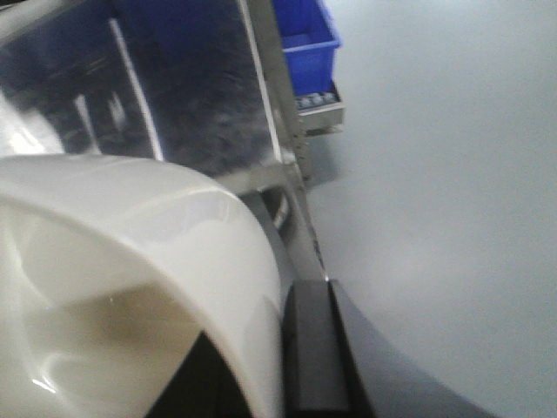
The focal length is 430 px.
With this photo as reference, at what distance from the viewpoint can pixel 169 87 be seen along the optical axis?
1.967 feet

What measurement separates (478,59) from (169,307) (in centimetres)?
163.6

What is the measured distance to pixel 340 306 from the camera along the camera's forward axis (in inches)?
4.15

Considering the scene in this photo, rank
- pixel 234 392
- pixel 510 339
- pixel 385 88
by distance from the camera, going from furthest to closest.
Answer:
pixel 385 88
pixel 510 339
pixel 234 392

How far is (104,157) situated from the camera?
11.4cm

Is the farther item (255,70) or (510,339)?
(510,339)

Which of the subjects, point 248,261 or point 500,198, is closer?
point 248,261

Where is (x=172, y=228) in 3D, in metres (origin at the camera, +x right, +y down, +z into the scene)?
(-0.022, 0.007, 0.089)

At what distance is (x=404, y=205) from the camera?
47.96 inches

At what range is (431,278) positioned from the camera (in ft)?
3.66

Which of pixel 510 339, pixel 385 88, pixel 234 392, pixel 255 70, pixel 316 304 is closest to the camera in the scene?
pixel 234 392

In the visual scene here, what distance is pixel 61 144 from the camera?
57.4cm

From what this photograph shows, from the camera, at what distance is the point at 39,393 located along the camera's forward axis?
144 mm

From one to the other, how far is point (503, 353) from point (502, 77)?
0.89 metres

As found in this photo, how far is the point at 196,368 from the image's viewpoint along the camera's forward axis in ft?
0.26

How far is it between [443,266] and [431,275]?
41mm

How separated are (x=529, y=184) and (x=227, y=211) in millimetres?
1350

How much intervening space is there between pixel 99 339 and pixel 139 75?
549 millimetres

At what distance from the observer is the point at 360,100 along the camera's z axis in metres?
1.48

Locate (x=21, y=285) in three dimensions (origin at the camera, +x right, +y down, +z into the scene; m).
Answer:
(-0.085, 0.030, 0.144)

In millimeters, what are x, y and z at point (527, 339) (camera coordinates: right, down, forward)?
(615, 356, 1068)

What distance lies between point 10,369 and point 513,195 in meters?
1.32

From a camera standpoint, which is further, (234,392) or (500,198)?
(500,198)
